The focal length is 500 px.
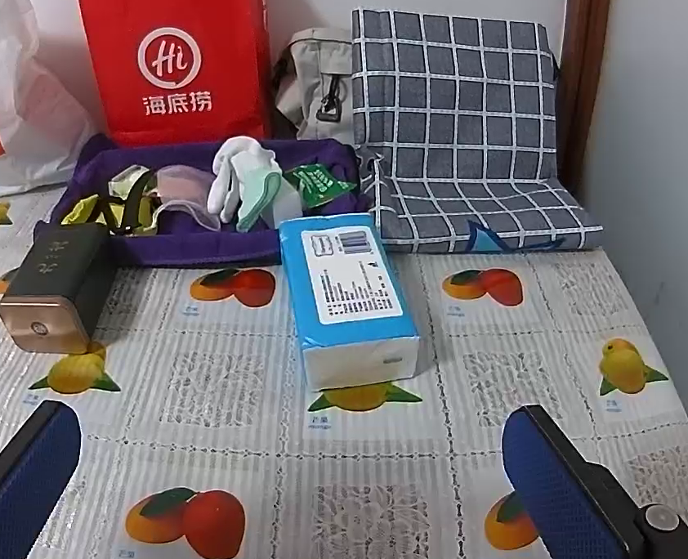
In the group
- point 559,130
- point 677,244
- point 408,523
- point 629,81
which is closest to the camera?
point 408,523

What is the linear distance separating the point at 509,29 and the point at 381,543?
59.5 centimetres

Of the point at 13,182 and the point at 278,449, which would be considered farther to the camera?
the point at 13,182

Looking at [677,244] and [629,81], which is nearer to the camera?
[677,244]

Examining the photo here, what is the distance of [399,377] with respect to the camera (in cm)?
40.6

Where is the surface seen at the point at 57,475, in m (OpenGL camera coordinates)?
(-0.060, -0.043, -0.089)

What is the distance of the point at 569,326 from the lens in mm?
453

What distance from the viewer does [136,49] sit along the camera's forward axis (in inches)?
22.12

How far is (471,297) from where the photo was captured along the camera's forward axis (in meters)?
0.48

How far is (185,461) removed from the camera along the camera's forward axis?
0.34 metres

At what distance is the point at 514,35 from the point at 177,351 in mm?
551

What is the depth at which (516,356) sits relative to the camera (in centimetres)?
42.7

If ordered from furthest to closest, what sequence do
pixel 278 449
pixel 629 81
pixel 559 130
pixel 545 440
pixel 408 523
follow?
pixel 559 130 > pixel 629 81 > pixel 278 449 > pixel 408 523 > pixel 545 440

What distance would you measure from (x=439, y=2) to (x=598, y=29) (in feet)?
0.85

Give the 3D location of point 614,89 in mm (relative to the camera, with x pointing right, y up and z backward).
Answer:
(425, 284, -656)

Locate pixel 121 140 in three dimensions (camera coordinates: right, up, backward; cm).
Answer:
(-31.6, 19.9, -65.0)

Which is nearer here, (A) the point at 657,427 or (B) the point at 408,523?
(B) the point at 408,523

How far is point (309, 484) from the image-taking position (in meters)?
0.33

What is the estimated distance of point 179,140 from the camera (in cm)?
65.1

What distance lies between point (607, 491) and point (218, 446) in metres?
0.32

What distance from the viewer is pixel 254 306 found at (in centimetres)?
46.7

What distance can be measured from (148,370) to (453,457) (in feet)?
0.85

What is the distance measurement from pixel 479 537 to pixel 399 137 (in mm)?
446
